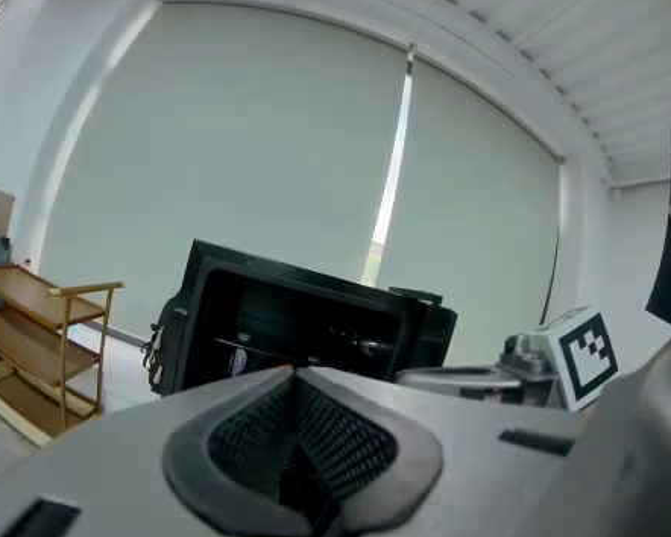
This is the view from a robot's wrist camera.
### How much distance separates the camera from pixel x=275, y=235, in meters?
1.053 m

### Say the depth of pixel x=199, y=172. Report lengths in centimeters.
93.2 cm

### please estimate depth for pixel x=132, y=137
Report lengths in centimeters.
80.5 cm

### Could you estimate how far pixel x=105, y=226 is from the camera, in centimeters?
79.7 cm

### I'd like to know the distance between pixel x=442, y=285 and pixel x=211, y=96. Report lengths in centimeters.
165.9 cm

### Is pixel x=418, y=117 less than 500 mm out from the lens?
no

